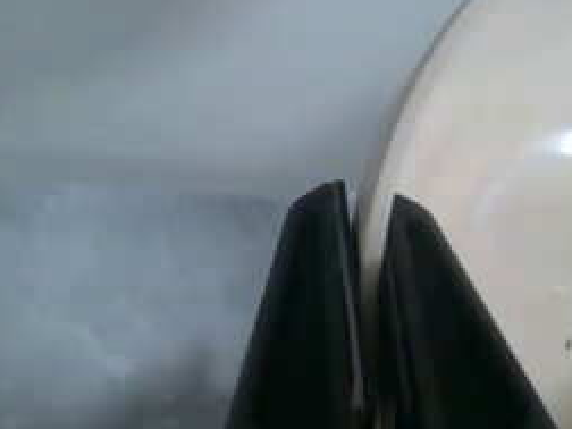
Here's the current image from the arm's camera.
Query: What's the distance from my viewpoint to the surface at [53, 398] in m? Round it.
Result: 0.78
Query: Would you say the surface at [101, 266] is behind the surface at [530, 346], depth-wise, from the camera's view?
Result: yes
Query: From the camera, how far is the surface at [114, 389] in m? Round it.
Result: 0.80
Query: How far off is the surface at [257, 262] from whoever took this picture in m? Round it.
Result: 0.86
